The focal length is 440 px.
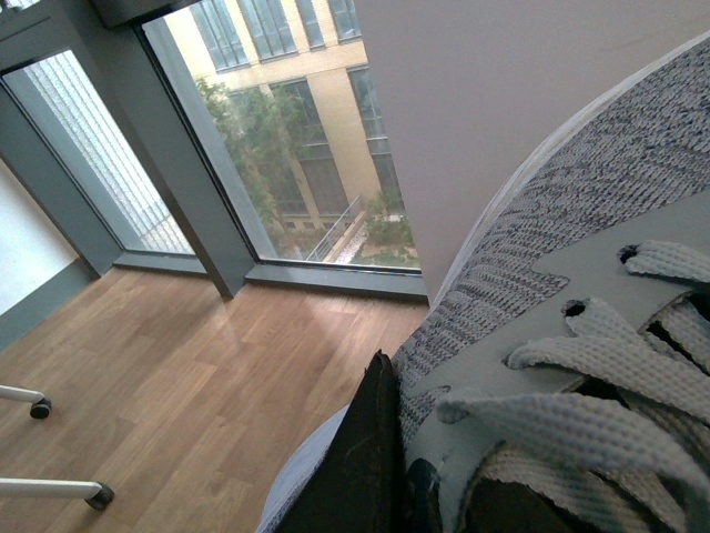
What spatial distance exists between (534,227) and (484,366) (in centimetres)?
3.9

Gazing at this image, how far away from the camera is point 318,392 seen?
1.074 metres

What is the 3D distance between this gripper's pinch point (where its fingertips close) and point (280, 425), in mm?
996

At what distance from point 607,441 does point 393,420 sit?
0.108 ft

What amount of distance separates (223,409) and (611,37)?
1.072 meters

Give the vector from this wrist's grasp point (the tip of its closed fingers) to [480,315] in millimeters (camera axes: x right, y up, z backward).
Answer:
(16, 13, 14)

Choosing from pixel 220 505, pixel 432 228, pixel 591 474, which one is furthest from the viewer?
pixel 220 505

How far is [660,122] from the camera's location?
3.79 inches

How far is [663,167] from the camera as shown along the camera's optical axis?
0.089m

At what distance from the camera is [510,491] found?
0.062 m

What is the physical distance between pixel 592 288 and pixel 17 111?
82.90 inches

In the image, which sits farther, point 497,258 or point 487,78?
point 487,78

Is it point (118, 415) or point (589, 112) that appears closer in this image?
point (589, 112)

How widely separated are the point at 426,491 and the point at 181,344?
1.462 meters

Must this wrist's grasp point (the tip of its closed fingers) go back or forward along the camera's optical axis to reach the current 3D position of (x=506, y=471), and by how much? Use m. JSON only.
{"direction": "back", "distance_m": 0.035}

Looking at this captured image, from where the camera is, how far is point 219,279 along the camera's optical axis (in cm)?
148.3

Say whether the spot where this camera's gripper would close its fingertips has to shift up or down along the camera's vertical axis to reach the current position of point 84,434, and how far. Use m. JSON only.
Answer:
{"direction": "down", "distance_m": 0.415}

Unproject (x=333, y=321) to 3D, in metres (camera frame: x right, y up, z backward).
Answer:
(-0.060, -0.140, -1.283)

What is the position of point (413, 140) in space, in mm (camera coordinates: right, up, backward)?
(74, 167, -559)

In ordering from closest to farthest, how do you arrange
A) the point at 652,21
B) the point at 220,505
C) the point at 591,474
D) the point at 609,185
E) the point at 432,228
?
the point at 591,474
the point at 609,185
the point at 652,21
the point at 432,228
the point at 220,505

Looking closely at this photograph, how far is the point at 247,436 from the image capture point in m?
1.022

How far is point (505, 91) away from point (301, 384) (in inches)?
33.43

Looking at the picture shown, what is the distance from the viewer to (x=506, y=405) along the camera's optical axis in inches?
2.55

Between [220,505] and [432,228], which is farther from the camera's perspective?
[220,505]

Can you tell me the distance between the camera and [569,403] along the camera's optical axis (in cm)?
6.2

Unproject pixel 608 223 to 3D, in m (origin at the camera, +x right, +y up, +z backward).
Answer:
(0.050, 0.010, -0.087)

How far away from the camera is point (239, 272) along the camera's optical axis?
154.2 cm
